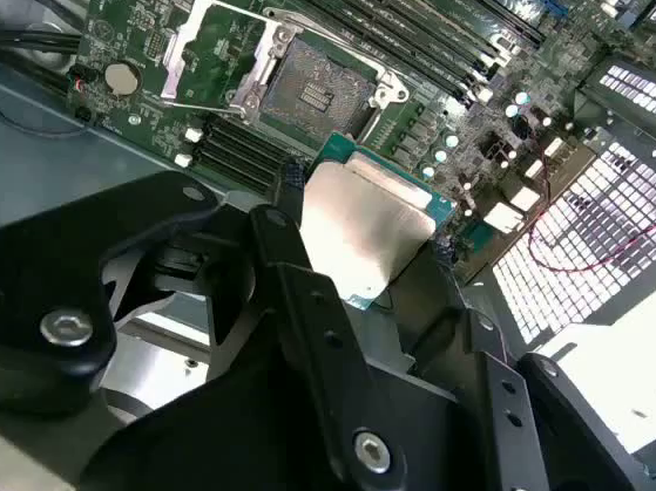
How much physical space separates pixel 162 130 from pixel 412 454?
0.973 ft

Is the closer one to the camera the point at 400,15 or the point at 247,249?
the point at 247,249

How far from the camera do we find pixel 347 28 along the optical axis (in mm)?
278

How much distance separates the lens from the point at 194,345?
0.219 m

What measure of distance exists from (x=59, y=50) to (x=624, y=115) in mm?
342

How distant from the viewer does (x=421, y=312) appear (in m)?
0.133

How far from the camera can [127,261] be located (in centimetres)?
8.3

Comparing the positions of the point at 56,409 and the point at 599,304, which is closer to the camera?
the point at 56,409

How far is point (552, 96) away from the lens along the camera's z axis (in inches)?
11.85

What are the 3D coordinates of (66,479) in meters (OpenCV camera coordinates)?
(-0.031, 0.028, 0.054)

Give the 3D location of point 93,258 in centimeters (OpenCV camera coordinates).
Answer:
(-3.8, 0.2, 7.4)

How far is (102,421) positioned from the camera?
0.203ft

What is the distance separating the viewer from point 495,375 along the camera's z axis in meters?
0.093

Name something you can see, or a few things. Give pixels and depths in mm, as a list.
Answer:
- cpu cover (173, 53): 238 mm

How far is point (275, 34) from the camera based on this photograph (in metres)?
0.277

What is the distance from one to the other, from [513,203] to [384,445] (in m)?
0.282

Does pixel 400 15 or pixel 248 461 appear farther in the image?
pixel 400 15

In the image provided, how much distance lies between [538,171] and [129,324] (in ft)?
0.878
